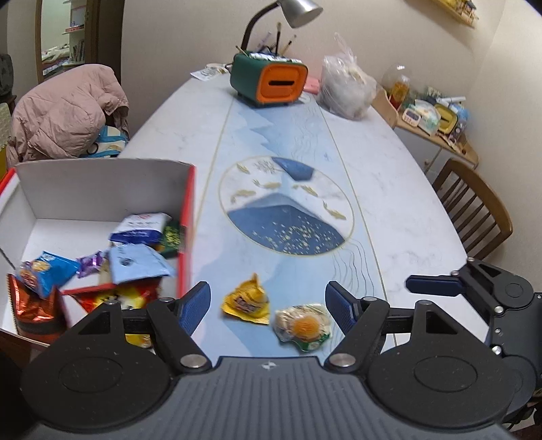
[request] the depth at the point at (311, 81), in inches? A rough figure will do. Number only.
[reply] 39
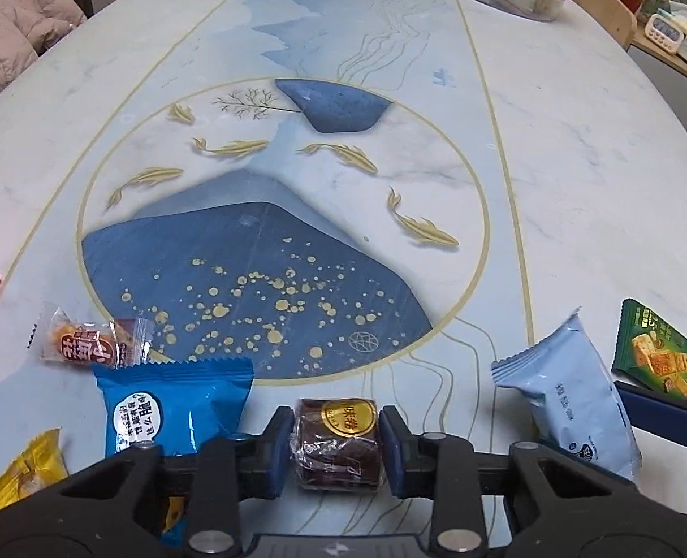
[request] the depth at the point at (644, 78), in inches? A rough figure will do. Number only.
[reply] 19
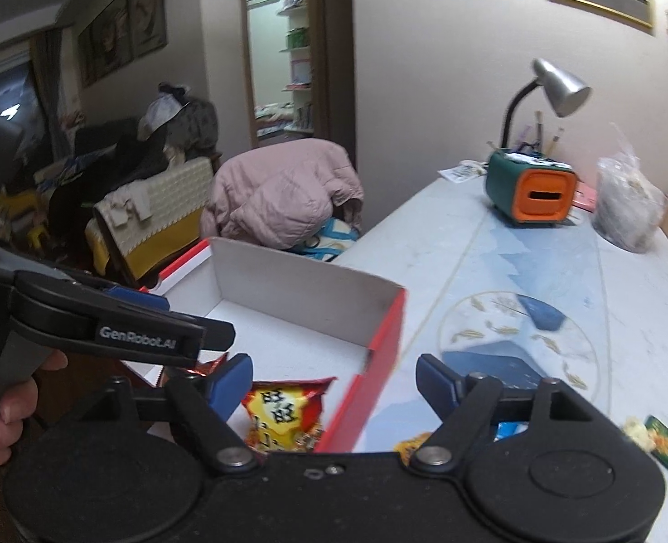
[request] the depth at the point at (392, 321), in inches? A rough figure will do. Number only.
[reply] 12
